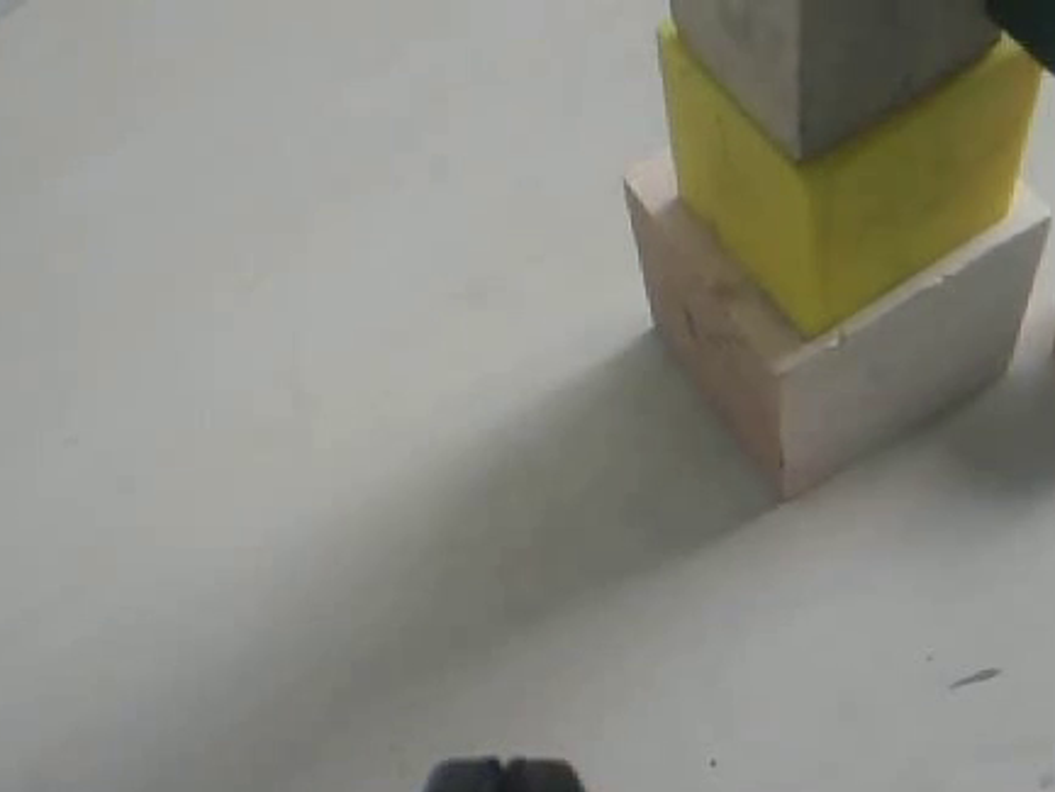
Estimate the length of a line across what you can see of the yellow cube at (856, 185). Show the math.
Real size ≈ 8.1 cm
Opposite edges: (679, 175), (1013, 194)
Size in the image = √((1013 − 679)² + (194 − 175)²) = 335 px
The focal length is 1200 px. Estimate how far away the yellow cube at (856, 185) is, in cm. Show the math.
Distance from the camera = focal length × real size ÷ size in the image = 1200 × 8.1 ÷ 335 = 29.0 cm
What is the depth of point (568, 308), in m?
0.42
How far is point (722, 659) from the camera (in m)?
0.36
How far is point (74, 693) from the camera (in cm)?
40.8
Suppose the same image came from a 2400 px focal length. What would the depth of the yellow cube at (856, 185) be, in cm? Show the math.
Distance from the camera = focal length × real size ÷ size in the image = 2400 × 8.1 ÷ 335 = 58.0 cm
